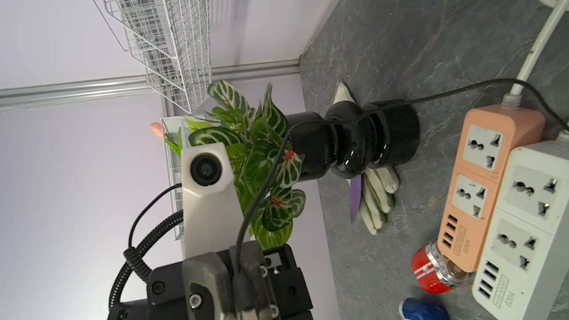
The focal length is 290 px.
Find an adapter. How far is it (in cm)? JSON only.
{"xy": [496, 130], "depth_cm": 25.3}
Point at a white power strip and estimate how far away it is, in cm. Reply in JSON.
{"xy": [553, 181], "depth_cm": 22.1}
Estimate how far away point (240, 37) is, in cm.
68.2
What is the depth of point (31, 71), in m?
0.653
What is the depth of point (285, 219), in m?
0.297
